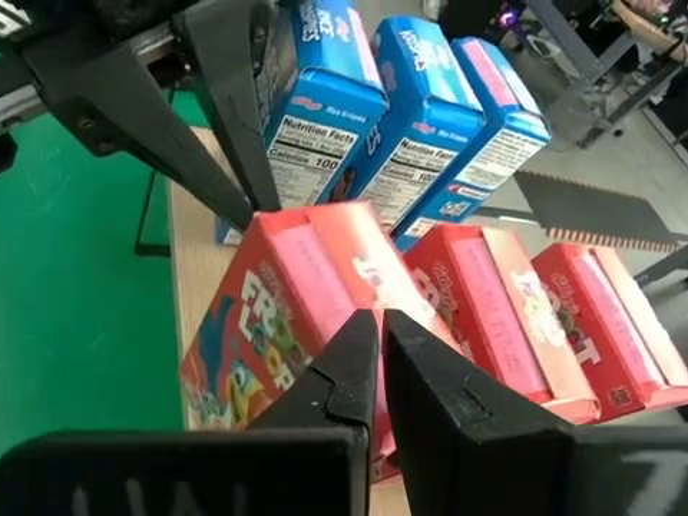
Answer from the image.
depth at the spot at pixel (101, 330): 14 in
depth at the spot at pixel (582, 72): 108 in
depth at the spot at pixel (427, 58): 9 in
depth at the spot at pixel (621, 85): 129 in
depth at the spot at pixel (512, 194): 98 in
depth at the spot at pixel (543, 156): 115 in
